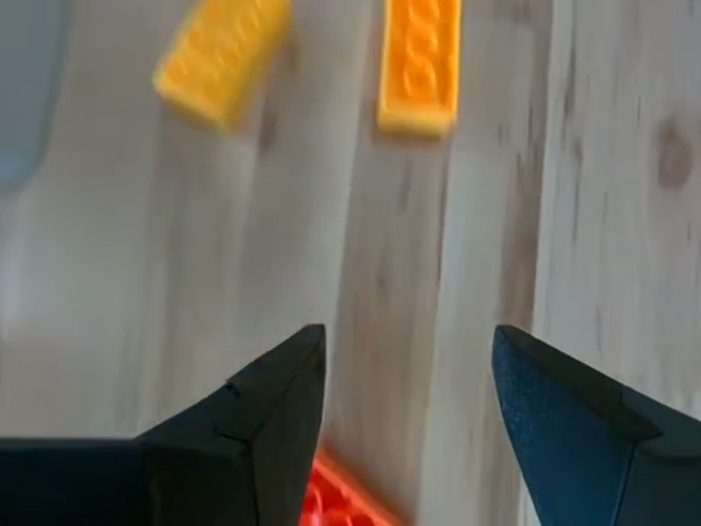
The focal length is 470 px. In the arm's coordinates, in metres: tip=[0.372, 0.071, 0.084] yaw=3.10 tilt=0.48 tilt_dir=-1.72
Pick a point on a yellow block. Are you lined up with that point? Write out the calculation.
Yellow block: pixel (418, 101)
Spot straight below the gripper: (387, 340)
Gap right in the image ≈ 0.012 m
Gap up in the image ≈ 0.098 m
Image right, in the arm's axes = (cos(yaw), sin(yaw)) = (cos(3.10), sin(3.10)) = (-0.999, 0.042)
Image up, in the arm's axes = (-sin(yaw), cos(yaw)) = (-0.042, -0.999)
Move = gap right × image right + gap up × image up = 0.012 × (-0.999, 0.042) + 0.098 × (-0.042, -0.999) = (-0.016, -0.097) m
Goal = tip + move = (0.372, 0.071) + (-0.016, -0.097) = (0.356, -0.026) m
Distance to move = √((-0.016)² + (-0.097)²) = 0.098 m
Lined up (within 0.02 m)? 0.098 ≥ 0.02, so no
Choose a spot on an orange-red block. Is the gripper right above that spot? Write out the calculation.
Orange-red block: pixel (339, 504)
Spot straight below the gripper: (387, 340)
Gap right in the image ≈ -0.020 m
Gap up in the image ≈ -0.061 m
Image right, in the arm's axes = (cos(yaw), sin(yaw)) = (cos(3.10), sin(3.10)) = (-0.999, 0.042)
Image up, in the arm's axes = (-sin(yaw), cos(yaw)) = (-0.042, -0.999)
Move = gap right × image right + gap up × image up = -0.020 × (-0.999, 0.042) + (-0.061) × (-0.042, -0.999) = (0.023, 0.060) m
Goal = tip + move = (0.372, 0.071) + (0.023, 0.060) = (0.395, 0.131) m
Distance to move = √(0.023² + 0.060²) = 0.064 m
Lined up (within 0.02 m)? 0.064 ≥ 0.02, so no
